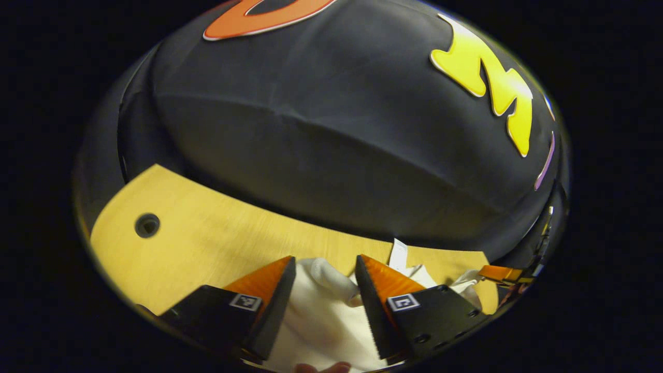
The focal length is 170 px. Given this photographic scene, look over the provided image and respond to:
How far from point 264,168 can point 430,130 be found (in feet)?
0.78

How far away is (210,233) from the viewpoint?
6.78 inches

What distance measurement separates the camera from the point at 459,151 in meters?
0.19

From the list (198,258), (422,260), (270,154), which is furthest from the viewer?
(422,260)

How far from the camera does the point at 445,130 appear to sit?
172 mm

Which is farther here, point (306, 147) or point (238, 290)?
point (306, 147)

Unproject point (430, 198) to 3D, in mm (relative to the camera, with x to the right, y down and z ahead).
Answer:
(164, 16, 238)

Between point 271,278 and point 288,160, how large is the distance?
0.17 metres

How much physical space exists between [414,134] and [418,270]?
0.838 feet

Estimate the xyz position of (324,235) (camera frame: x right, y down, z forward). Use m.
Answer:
(-0.010, 0.082, 0.249)

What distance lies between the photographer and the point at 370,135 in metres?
0.19

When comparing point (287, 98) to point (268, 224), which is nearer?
point (287, 98)

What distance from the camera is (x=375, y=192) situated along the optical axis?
0.785ft

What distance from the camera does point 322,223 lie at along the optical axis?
0.936ft

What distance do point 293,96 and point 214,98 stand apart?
0.13 meters

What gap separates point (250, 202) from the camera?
270 millimetres

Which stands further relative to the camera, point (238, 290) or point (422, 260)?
point (422, 260)

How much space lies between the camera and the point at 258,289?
0.08 meters

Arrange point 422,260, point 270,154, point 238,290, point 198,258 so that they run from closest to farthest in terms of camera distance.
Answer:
1. point 238,290
2. point 198,258
3. point 270,154
4. point 422,260

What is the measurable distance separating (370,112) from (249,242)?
241mm

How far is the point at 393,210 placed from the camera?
25.7cm

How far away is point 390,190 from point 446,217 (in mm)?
154

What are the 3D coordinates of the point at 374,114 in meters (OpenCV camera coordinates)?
(0.052, -0.102, 0.174)
